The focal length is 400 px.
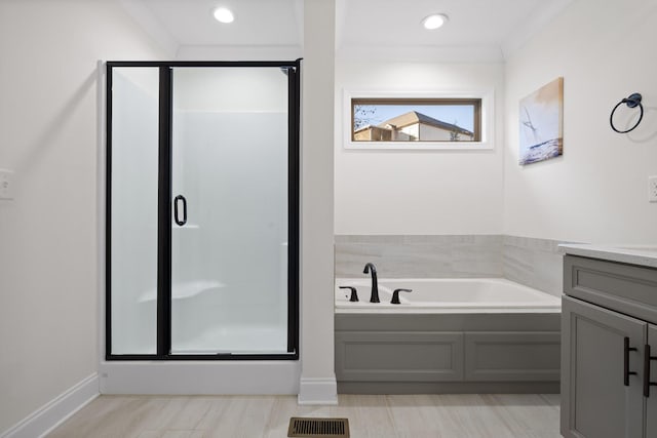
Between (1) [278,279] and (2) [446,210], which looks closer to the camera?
(1) [278,279]

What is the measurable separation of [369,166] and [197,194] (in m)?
1.52

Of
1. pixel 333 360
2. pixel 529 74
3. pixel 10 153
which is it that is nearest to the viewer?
pixel 10 153

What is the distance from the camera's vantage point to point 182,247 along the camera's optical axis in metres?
2.37

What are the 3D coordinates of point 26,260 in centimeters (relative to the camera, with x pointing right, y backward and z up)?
(-133, -179, -18)

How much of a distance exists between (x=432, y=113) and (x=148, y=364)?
2.82 meters

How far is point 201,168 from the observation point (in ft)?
7.77

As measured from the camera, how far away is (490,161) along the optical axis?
3395mm

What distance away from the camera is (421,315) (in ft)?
7.66

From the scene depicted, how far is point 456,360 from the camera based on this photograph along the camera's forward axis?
2314mm

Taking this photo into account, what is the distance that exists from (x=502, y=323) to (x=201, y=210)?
6.10 ft

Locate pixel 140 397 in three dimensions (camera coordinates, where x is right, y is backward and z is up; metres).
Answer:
(-1.05, -2.26, -1.00)

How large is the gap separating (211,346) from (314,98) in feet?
5.01

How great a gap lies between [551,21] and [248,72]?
6.78ft

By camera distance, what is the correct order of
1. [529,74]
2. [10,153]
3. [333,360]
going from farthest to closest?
[529,74] > [333,360] > [10,153]

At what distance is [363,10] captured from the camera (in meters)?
2.85

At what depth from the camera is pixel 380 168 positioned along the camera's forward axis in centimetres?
337

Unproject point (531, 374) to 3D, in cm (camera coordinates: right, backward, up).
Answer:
(116, -231, -89)

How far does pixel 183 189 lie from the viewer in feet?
7.75

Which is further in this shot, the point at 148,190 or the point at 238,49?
the point at 238,49

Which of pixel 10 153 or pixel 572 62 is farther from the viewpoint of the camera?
pixel 572 62

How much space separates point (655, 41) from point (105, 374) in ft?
10.8

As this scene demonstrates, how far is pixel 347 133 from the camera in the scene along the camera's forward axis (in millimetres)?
3355
